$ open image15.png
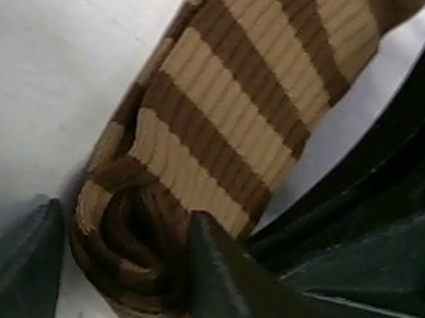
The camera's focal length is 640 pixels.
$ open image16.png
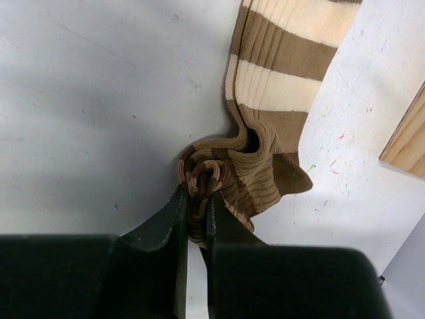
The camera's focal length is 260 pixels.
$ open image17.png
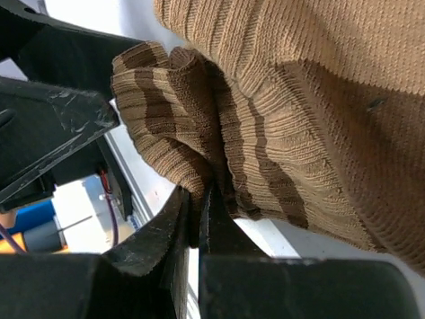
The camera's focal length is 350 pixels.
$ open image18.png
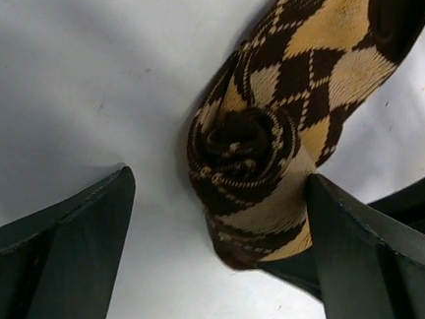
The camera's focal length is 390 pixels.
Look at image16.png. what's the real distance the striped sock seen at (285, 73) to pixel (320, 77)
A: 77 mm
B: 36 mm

B: 36 mm

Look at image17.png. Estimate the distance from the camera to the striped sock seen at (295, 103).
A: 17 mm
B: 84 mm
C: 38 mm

B: 84 mm

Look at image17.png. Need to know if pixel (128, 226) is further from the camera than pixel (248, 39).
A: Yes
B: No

A: Yes

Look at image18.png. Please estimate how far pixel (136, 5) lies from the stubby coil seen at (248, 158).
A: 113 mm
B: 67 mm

B: 67 mm

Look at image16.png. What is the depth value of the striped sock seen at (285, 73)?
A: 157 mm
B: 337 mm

A: 157 mm

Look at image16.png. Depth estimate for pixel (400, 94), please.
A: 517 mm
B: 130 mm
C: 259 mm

C: 259 mm

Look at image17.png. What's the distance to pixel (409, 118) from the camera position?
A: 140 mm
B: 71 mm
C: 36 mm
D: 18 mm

B: 71 mm

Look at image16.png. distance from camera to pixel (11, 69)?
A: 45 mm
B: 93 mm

B: 93 mm

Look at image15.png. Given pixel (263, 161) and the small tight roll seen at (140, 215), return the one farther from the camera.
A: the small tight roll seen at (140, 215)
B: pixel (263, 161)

B: pixel (263, 161)

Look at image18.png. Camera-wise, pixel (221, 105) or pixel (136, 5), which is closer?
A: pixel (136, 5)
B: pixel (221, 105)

A: pixel (136, 5)

